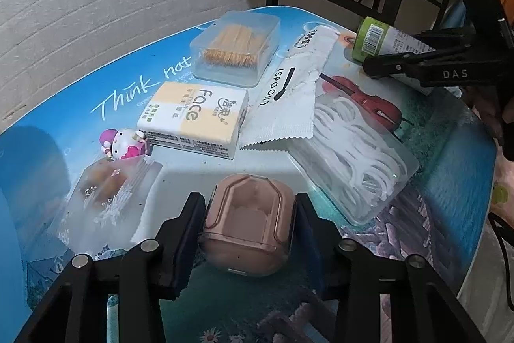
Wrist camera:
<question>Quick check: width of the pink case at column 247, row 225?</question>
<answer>37 mm</answer>
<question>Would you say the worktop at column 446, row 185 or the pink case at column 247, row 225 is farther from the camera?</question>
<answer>the worktop</answer>
